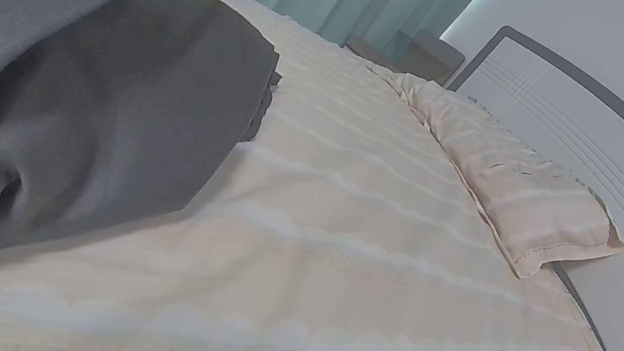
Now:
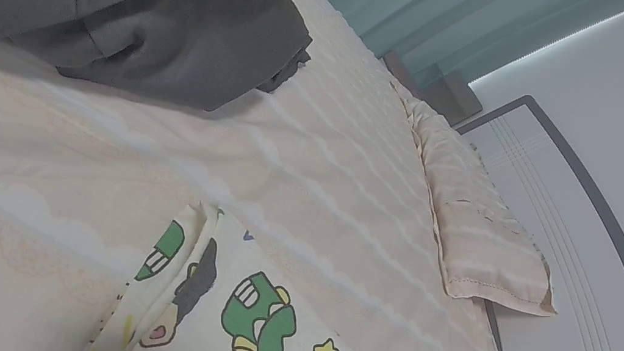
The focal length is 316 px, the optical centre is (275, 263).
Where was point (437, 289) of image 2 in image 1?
[509, 278]
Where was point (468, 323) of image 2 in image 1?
[546, 296]
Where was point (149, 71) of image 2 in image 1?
[61, 206]
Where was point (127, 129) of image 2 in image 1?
[65, 304]
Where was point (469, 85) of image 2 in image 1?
[442, 38]
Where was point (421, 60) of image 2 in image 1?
[385, 32]
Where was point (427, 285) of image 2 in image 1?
[502, 284]
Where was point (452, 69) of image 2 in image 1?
[417, 29]
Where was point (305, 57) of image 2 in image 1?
[276, 78]
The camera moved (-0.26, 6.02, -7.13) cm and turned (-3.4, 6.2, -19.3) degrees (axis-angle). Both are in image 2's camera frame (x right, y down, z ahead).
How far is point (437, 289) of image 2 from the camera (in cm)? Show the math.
In image 1: (509, 278)
Lens distortion: too large to triangulate
Depth ~ 50.3 cm
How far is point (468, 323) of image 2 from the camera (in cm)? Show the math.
In image 1: (546, 296)
Lens distortion: too large to triangulate
Depth ~ 63.1 cm
